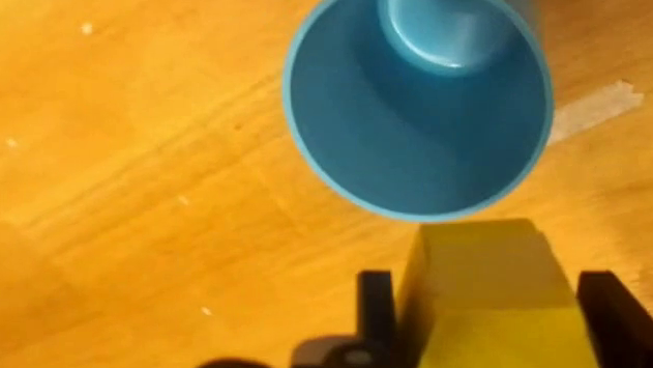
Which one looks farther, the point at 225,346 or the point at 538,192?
the point at 225,346

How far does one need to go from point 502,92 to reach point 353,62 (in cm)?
5.1

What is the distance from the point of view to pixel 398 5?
0.278 m

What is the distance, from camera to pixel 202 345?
422 millimetres

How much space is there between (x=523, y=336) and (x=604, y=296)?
27 millimetres

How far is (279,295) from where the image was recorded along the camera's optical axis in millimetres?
383

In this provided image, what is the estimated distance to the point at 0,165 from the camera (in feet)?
1.261

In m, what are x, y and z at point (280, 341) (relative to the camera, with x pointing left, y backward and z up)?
(0.024, -0.402, -0.084)

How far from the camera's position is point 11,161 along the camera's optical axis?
1.248 feet

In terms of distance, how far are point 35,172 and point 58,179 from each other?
0.47 inches

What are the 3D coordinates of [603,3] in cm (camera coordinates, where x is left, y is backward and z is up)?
(-9.5, -26.3, 6.1)

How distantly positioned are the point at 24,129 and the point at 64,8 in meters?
0.071

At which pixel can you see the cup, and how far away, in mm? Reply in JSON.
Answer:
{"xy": [419, 133], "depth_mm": 261}

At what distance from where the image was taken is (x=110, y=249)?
1.301 ft

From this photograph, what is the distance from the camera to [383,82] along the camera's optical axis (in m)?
0.272

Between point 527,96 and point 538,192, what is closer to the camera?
point 527,96

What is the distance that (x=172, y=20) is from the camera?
31.3 centimetres

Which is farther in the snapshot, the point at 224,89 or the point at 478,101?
the point at 224,89
